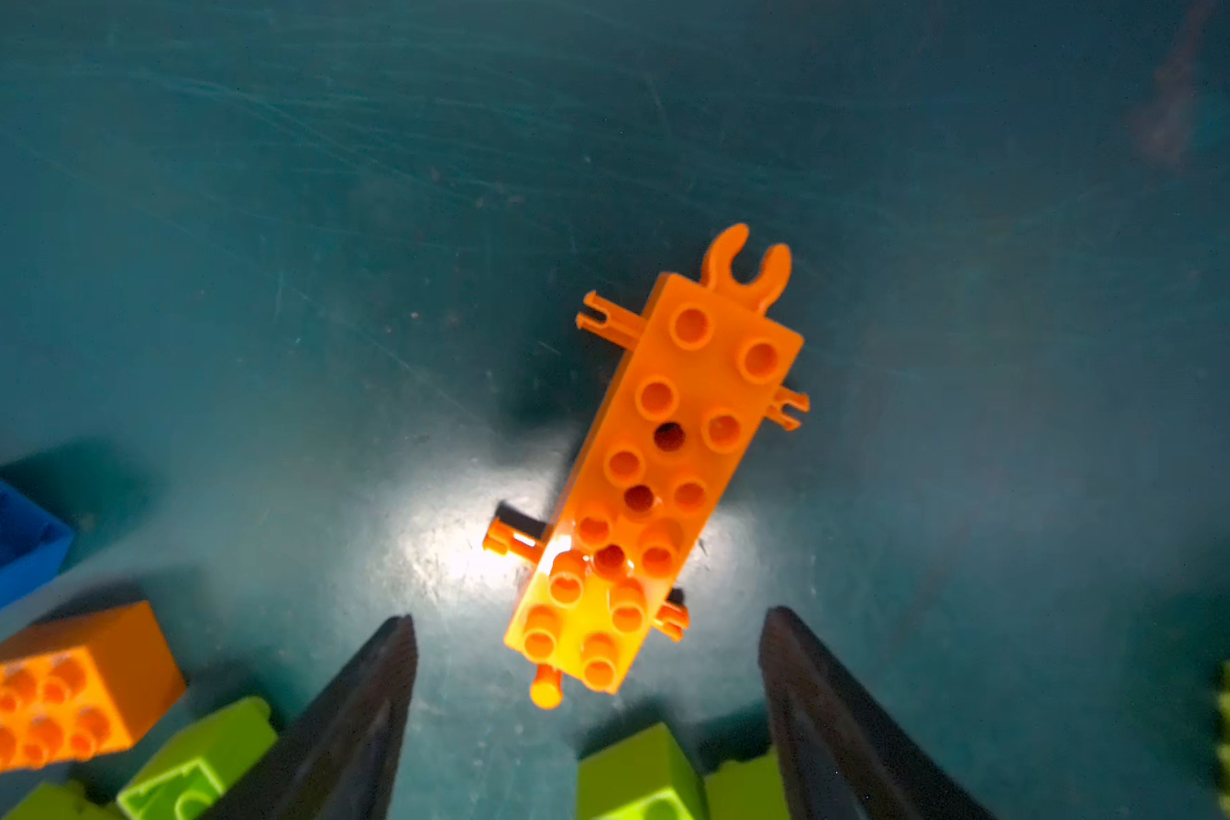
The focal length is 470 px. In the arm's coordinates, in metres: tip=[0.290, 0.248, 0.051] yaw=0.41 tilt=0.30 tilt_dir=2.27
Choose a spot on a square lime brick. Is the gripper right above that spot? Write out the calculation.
Square lime brick: pixel (744, 790)
Spot straight below the gripper: (571, 583)
Error right in the image ≈ 0.047 m
Error up in the image ≈ -0.065 m
Image right, in the arm's axes = (cos(yaw), sin(yaw)) = (cos(0.41), sin(0.41)) = (0.917, 0.399)
Image up, in the arm's axes = (-sin(yaw), cos(yaw)) = (-0.399, 0.917)
Move = error right × image right + error up × image up = 0.047 × (0.917, 0.399) + (-0.065) × (-0.399, 0.917) = (0.069, -0.041) m
Goal = tip + move = (0.290, 0.248) + (0.069, -0.041) = (0.359, 0.207) m
Length of the move = √(0.069² + (-0.041)²) = 0.080 m
Lined up (within 0.02 m)? 0.080 ≥ 0.02, so no
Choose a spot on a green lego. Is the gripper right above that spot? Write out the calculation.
Green lego: pixel (639, 781)
Spot straight below the gripper: (571, 583)
Error right in the image ≈ 0.018 m
Error up in the image ≈ -0.061 m
Image right, in the arm's axes = (cos(yaw), sin(yaw)) = (cos(0.41), sin(0.41)) = (0.917, 0.399)
Image up, in the arm's axes = (-sin(yaw), cos(yaw)) = (-0.399, 0.917)
Move = error right × image right + error up × image up = 0.018 × (0.917, 0.399) + (-0.061) × (-0.399, 0.917) = (0.041, -0.049) m
Goal = tip + move = (0.290, 0.248) + (0.041, -0.049) = (0.331, 0.199) m
Length of the move = √(0.041² + (-0.049)²) = 0.064 m
Lined up (within 0.02 m)? 0.064 ≥ 0.02, so no
